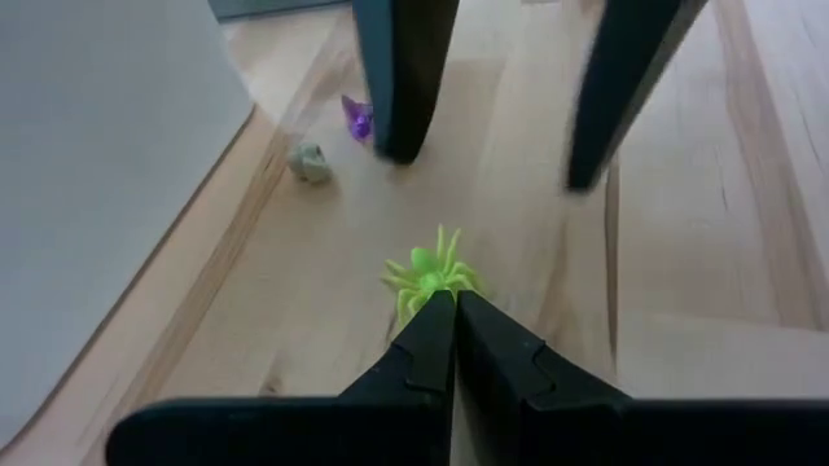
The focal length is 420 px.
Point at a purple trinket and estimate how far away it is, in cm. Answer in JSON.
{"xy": [356, 118], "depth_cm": 16.7}
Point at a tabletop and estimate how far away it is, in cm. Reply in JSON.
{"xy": [700, 233], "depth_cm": 10.9}
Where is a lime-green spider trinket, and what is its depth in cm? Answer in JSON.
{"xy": [428, 277], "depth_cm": 11.9}
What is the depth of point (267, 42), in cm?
24.1
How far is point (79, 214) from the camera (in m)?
0.128
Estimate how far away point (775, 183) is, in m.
0.112
